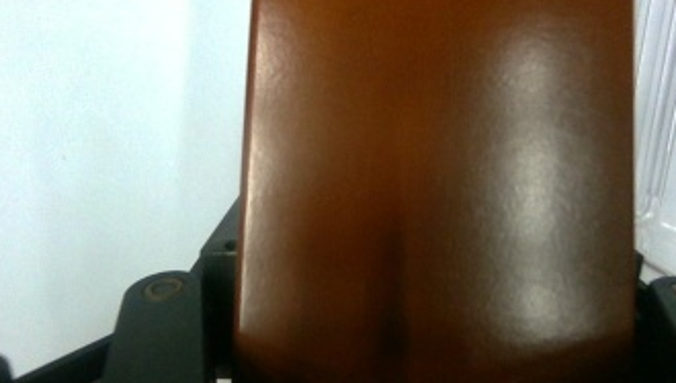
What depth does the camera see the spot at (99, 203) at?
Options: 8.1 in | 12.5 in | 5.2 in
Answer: 8.1 in
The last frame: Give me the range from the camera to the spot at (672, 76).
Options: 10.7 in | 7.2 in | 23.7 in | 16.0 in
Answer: 7.2 in
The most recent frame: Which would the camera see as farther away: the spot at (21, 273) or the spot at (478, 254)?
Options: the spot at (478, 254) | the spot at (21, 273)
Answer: the spot at (21, 273)
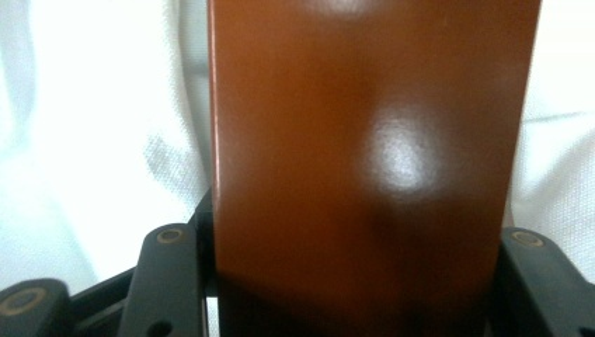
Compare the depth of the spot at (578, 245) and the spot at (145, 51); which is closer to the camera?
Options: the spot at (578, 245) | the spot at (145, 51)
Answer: the spot at (145, 51)
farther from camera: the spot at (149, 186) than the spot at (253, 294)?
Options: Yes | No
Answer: Yes
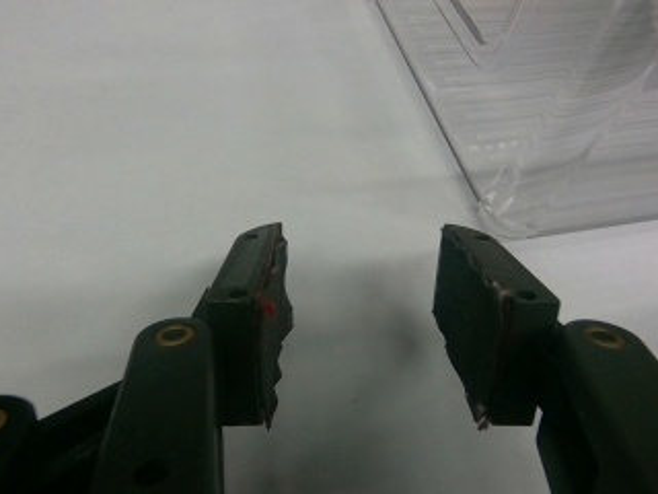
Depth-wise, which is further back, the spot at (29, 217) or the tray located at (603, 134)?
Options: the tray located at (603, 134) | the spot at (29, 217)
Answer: the tray located at (603, 134)
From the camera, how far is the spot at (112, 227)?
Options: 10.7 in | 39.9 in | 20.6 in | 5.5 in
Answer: 5.5 in
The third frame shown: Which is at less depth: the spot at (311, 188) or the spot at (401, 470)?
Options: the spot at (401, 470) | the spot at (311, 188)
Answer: the spot at (401, 470)
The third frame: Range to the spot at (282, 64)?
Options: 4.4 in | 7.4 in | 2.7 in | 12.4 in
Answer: 7.4 in
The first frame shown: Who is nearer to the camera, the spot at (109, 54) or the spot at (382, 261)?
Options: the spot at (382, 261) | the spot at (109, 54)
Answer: the spot at (382, 261)
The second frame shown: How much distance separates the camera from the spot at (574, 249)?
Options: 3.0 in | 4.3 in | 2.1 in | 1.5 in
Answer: 4.3 in
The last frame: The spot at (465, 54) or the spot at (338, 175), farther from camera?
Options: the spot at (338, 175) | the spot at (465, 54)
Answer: the spot at (465, 54)
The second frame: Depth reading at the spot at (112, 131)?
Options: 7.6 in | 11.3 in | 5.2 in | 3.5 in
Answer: 3.5 in
